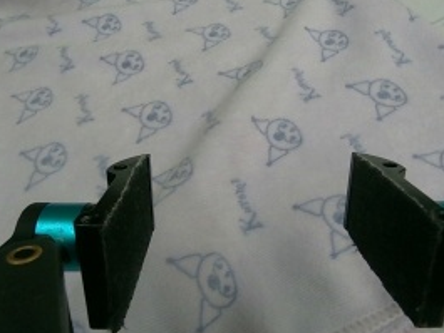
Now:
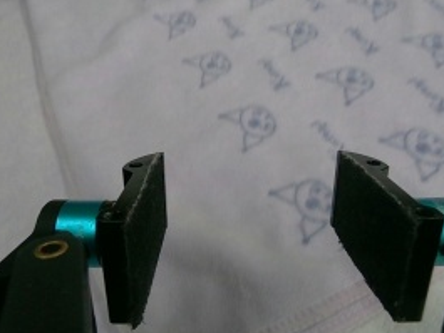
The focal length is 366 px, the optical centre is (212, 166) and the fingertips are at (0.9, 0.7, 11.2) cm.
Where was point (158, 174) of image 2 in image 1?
[143, 177]
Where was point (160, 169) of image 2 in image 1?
[145, 172]
